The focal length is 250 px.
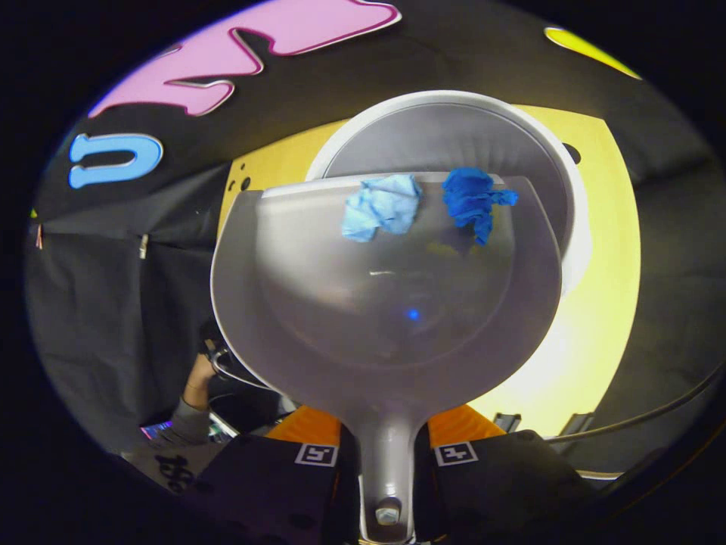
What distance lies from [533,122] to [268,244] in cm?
23.6

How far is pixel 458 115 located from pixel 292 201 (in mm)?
172

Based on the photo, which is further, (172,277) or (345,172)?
(172,277)

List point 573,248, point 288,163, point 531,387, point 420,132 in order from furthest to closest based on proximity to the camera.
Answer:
point 288,163
point 531,387
point 420,132
point 573,248

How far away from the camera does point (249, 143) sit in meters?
0.548

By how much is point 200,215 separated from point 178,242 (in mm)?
191

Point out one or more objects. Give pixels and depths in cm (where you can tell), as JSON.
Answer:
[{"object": "desktop", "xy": [597, 318]}, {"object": "grey dustpan", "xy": [386, 303]}, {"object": "light blue crumpled wad", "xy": [383, 206]}, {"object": "dark blue wad", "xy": [475, 197]}, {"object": "open white garbage bin", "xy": [575, 204], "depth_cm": 11.5}]

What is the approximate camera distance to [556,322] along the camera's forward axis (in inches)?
12.13

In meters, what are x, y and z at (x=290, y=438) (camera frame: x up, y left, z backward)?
(-0.078, 0.032, -0.075)

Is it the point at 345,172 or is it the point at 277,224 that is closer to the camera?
the point at 277,224

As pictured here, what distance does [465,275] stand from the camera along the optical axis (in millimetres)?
148

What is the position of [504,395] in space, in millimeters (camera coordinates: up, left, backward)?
(-273, -273, -354)

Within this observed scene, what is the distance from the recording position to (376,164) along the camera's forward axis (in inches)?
8.20

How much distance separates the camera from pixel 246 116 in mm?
339

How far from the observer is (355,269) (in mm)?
159

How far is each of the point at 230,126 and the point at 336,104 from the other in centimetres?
23.7

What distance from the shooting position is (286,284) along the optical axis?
15.9cm

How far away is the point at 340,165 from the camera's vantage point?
0.206 metres
